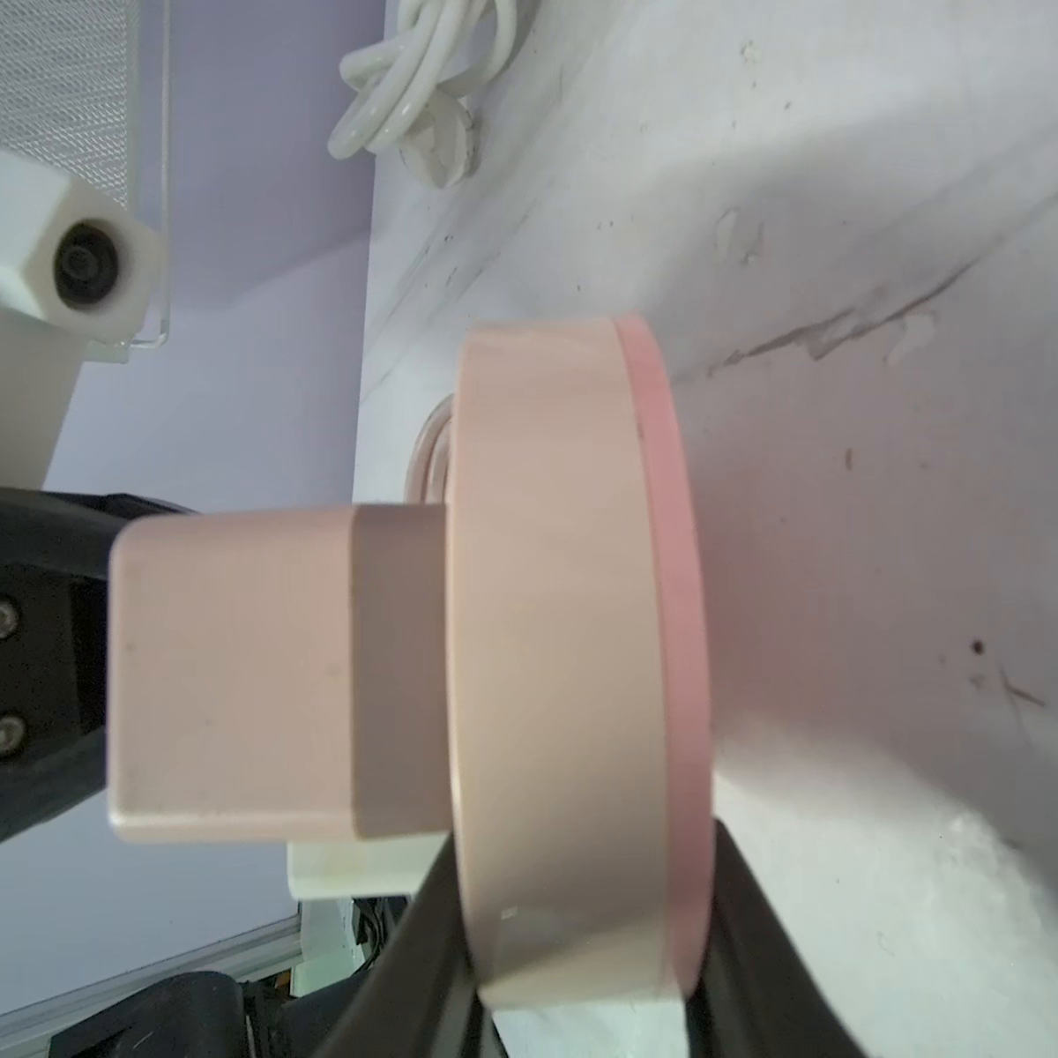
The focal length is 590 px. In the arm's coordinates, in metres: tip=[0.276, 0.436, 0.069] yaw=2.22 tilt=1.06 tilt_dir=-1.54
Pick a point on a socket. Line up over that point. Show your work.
Socket: at (551, 642)
Spot straight below the gripper: (798, 785)
Error right in the image ≈ 0.024 m (measured in the arm's xy plane; from this camera angle, the point appears left of the landing spot)
Error up in the image ≈ 0.035 m
Image right, in the arm's axes = (cos(yaw), sin(yaw)) = (cos(2.22), sin(2.22)) = (-0.605, 0.797)
Image up, in the arm's axes = (-sin(yaw), cos(yaw)) = (-0.797, -0.605)
Move = error right × image right + error up × image up = 0.024 × (-0.605, 0.797) + 0.035 × (-0.797, -0.605) = (-0.042, -0.002) m
Goal = tip + move = (0.276, 0.436) + (-0.042, -0.002) = (0.234, 0.434) m
Length of the move = √((-0.042)² + (-0.002)²) = 0.042 m
Lined up before the move (within 0.02 m)? 0.042 ≥ 0.02, so no
